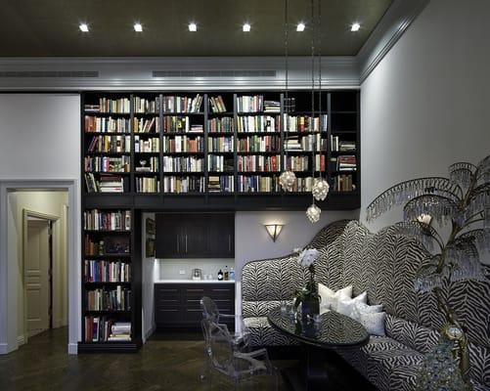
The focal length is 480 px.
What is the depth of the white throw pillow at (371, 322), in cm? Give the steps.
Opposite edges: (360, 321), (384, 321)
Real size: about 25.7 cm
Apparent size = 384 - 360 = 24 px
Distance from the camera = focal length * real size / apparent size = 480 * 25.7 / 24 = 514.0 cm
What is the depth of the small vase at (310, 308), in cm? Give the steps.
Opposite edges: (310, 298), (310, 317)
Real size: about 18.0 cm
Apparent size = 317 - 298 = 19 px
Distance from the camera = focal length * real size / apparent size = 480 * 18.0 / 19 = 454.7 cm
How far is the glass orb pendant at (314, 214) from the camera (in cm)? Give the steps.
Opposite edges: (313, 203), (313, 223)
Real size: about 20.7 cm
Apparent size = 223 - 203 = 20 px
Distance from the camera = focal length * real size / apparent size = 480 * 20.7 / 20 = 496.8 cm
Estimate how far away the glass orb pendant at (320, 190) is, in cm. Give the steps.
Opposite edges: (320, 177), (320, 201)
Real size: about 23.3 cm
Apparent size = 201 - 177 = 24 px
Distance from the camera = focal length * real size / apparent size = 480 * 23.3 / 24 = 466.0 cm
